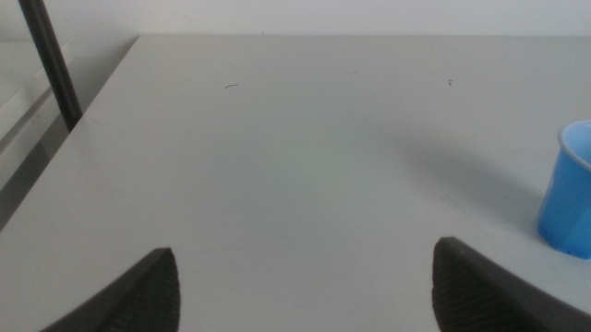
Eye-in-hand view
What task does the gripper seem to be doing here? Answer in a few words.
Perhaps approaching a blue cup
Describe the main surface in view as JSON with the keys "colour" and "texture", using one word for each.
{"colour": "grey", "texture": "smooth"}
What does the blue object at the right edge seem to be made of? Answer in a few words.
Probably plastic
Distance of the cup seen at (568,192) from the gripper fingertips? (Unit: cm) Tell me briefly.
Distance from the fingertips to the cup seen at (568,192): 22.9cm.
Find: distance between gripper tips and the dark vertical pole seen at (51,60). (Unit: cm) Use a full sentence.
The separation between the fingertips and the dark vertical pole seen at (51,60) measures 38.3cm.
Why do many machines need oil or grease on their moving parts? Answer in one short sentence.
It reduces friction and wear between the parts.
